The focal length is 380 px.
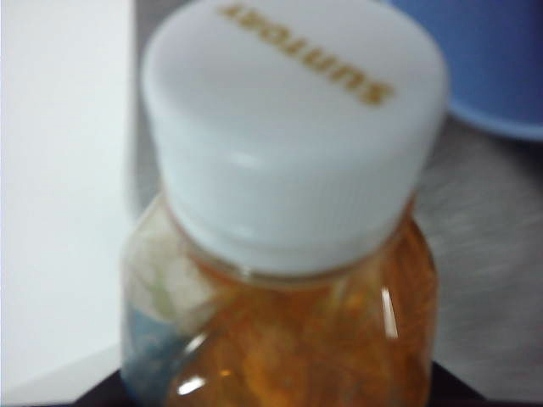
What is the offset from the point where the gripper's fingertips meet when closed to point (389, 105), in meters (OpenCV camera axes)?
(0.060, -0.084, 0.090)

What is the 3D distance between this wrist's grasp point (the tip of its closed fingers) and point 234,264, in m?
0.13

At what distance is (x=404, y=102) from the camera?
205 mm

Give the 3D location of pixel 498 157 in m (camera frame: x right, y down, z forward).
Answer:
(0.113, -0.024, 0.199)

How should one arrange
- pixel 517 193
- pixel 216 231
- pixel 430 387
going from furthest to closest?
pixel 216 231 → pixel 517 193 → pixel 430 387

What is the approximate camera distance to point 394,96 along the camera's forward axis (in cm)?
20.7

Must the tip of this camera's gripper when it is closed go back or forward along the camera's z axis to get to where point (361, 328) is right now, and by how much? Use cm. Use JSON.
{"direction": "back", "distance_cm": 3.2}

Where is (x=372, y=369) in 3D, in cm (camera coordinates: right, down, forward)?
(1.8, 3.2, 7.5)

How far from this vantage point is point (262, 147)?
0.22 metres

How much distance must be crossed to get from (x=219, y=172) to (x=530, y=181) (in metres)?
0.17

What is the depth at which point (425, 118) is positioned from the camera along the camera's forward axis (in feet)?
0.68

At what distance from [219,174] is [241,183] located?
1.5 cm

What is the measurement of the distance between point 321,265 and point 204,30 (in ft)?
0.55

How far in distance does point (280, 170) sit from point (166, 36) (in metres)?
0.12

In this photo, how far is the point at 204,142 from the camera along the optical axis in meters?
0.23

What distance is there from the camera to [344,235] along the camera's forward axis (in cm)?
26.7

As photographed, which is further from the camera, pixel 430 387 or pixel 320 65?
pixel 320 65

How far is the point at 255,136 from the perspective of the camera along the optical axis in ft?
0.72

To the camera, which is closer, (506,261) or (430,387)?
(430,387)

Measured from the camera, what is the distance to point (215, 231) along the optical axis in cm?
25.6

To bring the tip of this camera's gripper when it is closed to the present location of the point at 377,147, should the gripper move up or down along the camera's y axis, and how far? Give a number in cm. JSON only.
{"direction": "up", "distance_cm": 6.3}

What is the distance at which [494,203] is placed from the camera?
0.21 m

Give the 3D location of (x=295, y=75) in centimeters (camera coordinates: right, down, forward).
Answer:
(1.0, -7.3, 21.7)

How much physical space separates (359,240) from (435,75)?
0.12m

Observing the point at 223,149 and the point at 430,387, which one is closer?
the point at 430,387

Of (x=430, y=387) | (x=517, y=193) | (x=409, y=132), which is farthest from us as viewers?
(x=409, y=132)

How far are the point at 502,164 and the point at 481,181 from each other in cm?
1.5
